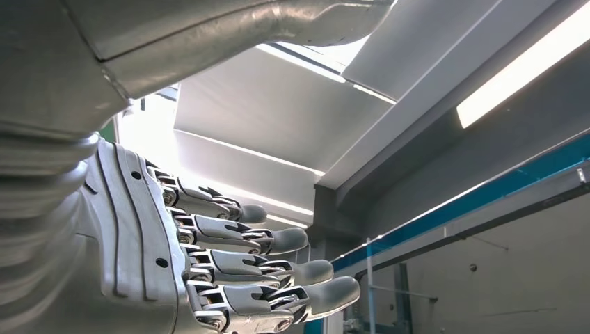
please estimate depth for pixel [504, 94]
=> Roughly 1.69 meters.
